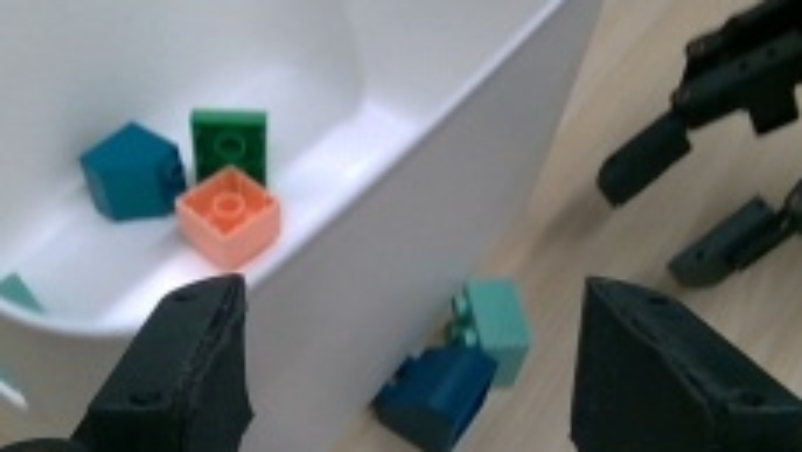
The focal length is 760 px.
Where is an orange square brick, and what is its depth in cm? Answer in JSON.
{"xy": [229, 211], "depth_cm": 32.6}
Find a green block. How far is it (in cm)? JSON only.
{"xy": [229, 134], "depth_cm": 32.0}
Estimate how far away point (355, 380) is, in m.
0.247
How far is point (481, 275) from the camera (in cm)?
34.0
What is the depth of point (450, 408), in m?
0.262
